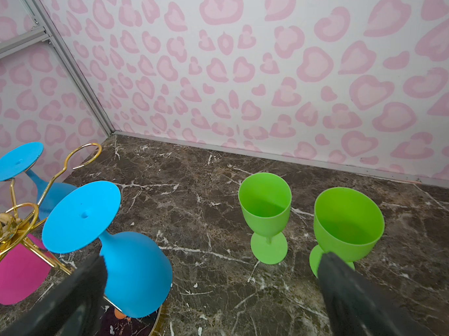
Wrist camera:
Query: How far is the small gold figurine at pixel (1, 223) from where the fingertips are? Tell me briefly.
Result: Something like 29.1 centimetres.
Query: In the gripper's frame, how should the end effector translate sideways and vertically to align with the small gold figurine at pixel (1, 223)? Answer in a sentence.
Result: Move the gripper 23.9 centimetres to the left and 10.6 centimetres down.
